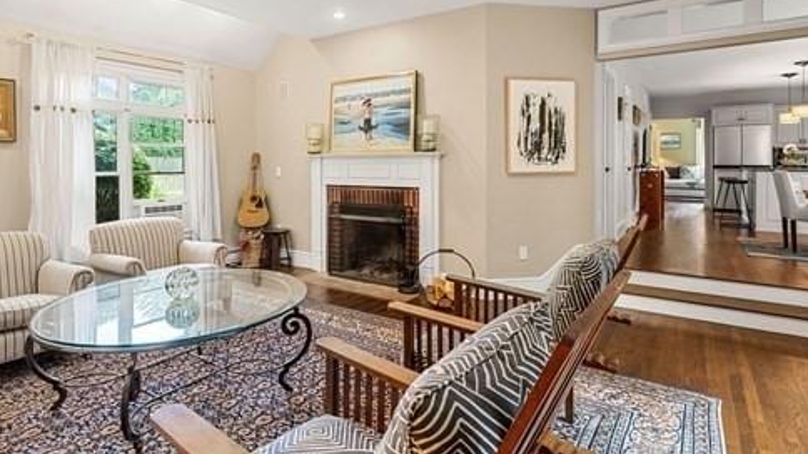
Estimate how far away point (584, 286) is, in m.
1.42
